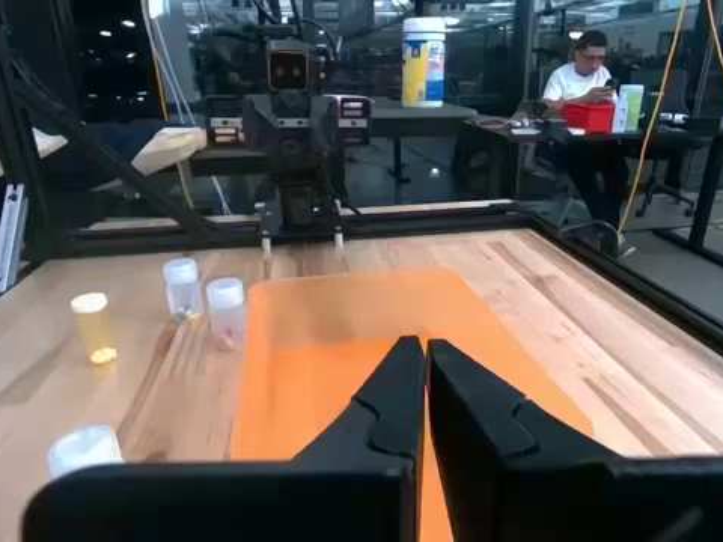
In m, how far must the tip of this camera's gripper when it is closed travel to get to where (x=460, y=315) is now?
0.331

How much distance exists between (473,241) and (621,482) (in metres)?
0.717

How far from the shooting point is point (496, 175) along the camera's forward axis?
8.486 feet

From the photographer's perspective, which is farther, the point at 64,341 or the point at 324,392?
the point at 64,341

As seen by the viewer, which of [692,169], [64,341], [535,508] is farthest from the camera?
[692,169]

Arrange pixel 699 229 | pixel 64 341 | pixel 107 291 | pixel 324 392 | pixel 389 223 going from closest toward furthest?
pixel 324 392
pixel 64 341
pixel 107 291
pixel 389 223
pixel 699 229

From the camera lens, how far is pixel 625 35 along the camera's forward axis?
3101 millimetres

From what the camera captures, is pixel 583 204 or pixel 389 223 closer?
pixel 389 223

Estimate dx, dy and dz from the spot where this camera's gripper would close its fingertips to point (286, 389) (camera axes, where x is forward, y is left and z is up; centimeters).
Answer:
(29.6, 7.6, -7.8)

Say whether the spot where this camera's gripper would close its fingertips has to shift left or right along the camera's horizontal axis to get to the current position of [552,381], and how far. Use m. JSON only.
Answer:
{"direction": "right", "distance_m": 0.100}

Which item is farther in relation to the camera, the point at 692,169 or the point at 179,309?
the point at 692,169

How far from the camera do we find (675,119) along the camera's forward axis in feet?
8.379

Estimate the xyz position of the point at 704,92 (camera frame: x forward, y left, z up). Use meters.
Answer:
(2.890, -2.112, 1.101)

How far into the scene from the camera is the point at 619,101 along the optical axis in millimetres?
2314

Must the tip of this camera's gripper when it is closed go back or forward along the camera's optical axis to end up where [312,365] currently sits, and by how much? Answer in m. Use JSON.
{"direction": "forward", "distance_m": 0.327}

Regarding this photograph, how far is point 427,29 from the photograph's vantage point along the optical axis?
3.980 ft

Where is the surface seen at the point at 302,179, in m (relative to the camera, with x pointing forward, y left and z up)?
(0.716, 0.086, 0.133)

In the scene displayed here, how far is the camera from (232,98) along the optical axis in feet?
1.818

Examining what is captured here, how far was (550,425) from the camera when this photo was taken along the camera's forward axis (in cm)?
6.5

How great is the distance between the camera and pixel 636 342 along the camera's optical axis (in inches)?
17.70

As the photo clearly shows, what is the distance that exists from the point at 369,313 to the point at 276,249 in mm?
298

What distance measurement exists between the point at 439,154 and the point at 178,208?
2984mm

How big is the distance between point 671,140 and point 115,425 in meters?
2.923

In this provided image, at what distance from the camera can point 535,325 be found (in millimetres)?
489

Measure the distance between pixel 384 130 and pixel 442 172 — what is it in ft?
7.694

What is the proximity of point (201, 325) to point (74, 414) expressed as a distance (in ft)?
0.494

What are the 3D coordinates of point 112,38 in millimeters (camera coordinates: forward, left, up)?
(3271, 1641, 1535)
